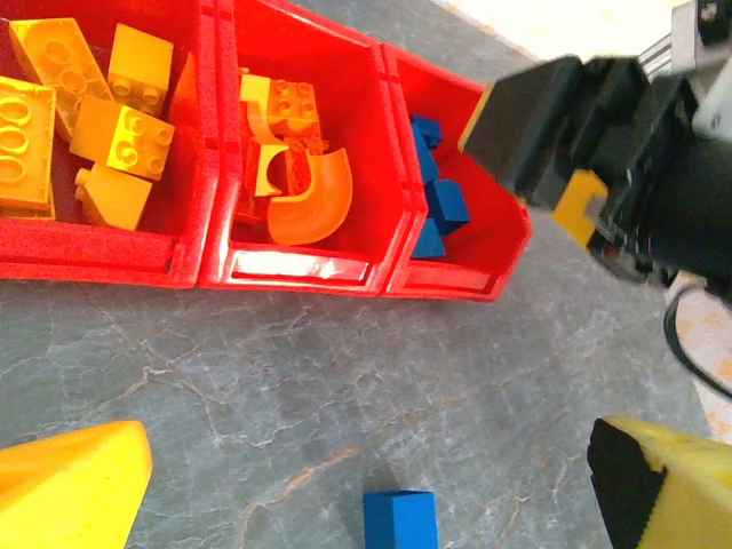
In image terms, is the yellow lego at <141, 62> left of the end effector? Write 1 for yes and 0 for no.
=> 1
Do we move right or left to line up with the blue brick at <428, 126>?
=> Right
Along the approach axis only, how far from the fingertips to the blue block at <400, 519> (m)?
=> Roughly 0.101 m
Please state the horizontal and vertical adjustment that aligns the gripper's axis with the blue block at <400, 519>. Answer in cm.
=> Right 2.1 cm, down 16.6 cm
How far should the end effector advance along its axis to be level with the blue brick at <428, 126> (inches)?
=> Roughly 13.6 in
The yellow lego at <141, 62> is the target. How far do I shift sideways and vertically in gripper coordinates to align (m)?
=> Left 0.134 m, up 0.071 m
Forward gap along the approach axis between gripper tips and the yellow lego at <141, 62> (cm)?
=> Roughly 22.1 cm
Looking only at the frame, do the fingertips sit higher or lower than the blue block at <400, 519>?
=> Higher
